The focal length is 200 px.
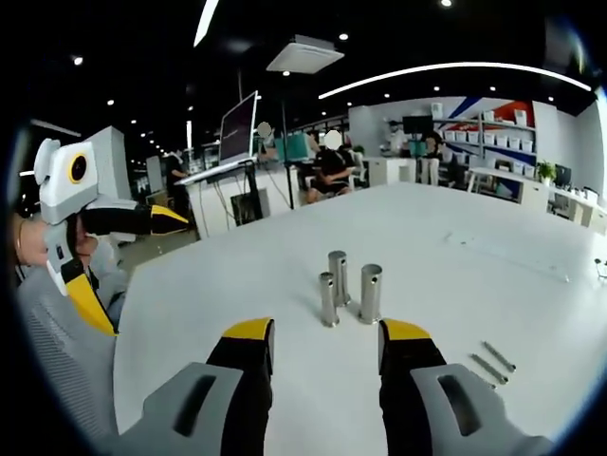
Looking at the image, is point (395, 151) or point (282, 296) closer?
point (282, 296)

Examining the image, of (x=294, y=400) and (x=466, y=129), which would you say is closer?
(x=294, y=400)

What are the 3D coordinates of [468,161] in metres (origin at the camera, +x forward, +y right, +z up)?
(3.477, 3.531, 1.618)

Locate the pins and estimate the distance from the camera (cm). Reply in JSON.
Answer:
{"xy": [340, 273], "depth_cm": 20.7}

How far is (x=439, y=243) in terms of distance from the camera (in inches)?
12.86

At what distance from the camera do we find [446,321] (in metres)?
0.167

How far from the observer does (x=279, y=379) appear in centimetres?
13.6

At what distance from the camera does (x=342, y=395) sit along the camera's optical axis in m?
0.118

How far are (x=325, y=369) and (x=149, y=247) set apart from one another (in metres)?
3.531

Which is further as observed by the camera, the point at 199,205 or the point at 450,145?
the point at 450,145

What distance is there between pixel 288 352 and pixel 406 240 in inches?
11.47

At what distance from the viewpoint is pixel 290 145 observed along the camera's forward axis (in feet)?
5.622

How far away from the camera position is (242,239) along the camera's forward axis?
43.8cm

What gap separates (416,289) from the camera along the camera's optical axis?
0.228 m

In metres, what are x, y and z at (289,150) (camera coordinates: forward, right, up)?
(1.732, -0.239, 0.744)

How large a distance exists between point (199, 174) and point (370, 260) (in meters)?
0.501

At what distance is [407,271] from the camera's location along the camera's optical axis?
0.267 m

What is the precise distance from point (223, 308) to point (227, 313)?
13 millimetres
